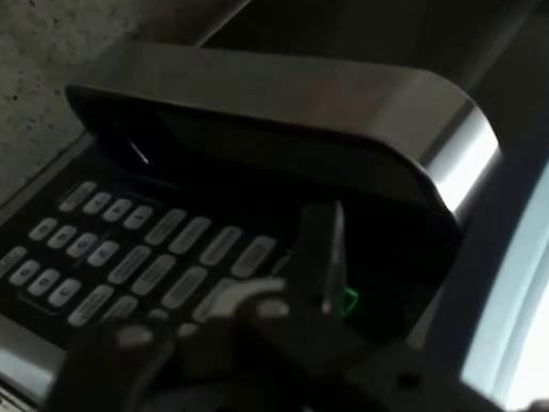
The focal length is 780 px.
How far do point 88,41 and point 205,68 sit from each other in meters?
0.145

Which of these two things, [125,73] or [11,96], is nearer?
[125,73]

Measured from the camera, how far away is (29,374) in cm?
27.4

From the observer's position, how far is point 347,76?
0.798 ft

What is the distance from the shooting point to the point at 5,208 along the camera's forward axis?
0.367 meters

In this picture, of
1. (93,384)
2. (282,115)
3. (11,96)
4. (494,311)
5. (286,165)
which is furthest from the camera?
(11,96)

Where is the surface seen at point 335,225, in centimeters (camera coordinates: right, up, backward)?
(1.1, -0.4, -14.6)

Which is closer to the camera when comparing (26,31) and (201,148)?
(201,148)

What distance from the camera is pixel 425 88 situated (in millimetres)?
226

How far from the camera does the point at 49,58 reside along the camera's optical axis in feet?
1.309

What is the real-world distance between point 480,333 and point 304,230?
8.3cm

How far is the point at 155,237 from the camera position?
0.297 metres

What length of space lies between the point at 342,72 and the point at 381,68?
0.046ft

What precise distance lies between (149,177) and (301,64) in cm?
9.7

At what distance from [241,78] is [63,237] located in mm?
102

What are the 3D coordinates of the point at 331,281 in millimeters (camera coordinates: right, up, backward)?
(10, -13, -133)

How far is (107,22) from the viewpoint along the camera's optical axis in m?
0.416

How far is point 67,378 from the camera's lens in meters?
0.106

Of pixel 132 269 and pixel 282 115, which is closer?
pixel 282 115

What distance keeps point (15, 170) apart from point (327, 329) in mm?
315

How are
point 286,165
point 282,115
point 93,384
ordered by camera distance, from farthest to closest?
point 286,165
point 282,115
point 93,384

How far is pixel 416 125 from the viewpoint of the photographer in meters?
0.220

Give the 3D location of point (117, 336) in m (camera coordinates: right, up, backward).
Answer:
(-0.021, -0.017, -0.112)
